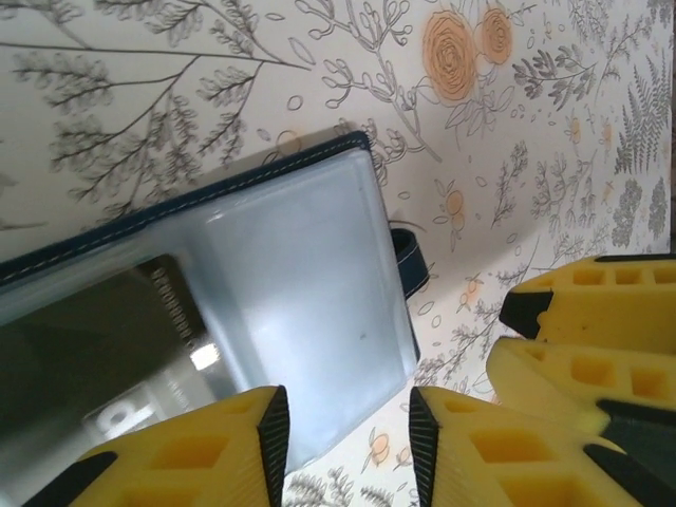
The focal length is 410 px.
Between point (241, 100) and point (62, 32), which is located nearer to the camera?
point (62, 32)

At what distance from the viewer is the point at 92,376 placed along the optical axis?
9.7 centimetres

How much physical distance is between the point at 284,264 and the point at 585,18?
27.3 centimetres

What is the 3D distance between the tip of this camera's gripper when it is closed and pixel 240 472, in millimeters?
38

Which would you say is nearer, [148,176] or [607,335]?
[148,176]

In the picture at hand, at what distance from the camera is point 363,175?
14.2cm

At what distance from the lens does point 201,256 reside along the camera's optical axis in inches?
4.42

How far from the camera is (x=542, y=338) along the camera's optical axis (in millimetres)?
153

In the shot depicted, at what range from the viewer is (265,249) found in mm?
124

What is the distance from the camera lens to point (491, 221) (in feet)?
0.718

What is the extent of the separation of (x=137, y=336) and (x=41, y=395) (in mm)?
23

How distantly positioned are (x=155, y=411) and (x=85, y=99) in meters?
0.081

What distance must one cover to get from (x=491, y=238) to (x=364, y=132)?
4.04 inches

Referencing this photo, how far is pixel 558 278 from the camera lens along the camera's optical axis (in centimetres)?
15.1

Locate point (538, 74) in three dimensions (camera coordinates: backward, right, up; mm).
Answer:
(-233, 112, 103)

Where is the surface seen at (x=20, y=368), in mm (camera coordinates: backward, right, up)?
(-88, -70, -25)

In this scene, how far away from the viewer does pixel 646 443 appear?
0.307ft

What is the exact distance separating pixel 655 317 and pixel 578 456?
98 mm

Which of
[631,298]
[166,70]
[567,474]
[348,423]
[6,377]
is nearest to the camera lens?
[567,474]

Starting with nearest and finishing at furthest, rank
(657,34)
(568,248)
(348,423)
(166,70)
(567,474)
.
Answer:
(567,474) → (166,70) → (348,423) → (568,248) → (657,34)

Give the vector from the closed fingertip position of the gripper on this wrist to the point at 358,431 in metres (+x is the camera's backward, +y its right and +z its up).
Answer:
(-0.077, 0.005, -0.039)

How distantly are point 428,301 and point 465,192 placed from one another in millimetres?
57

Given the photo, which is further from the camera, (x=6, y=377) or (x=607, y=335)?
(x=607, y=335)

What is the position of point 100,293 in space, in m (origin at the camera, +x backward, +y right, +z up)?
(-0.096, -0.057, -0.009)

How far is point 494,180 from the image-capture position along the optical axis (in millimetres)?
216

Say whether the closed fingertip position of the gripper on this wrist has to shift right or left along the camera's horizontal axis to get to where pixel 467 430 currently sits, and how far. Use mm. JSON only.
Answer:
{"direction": "right", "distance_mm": 20}

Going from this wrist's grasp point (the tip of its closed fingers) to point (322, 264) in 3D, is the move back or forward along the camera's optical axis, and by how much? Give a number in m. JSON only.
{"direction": "forward", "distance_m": 0.042}
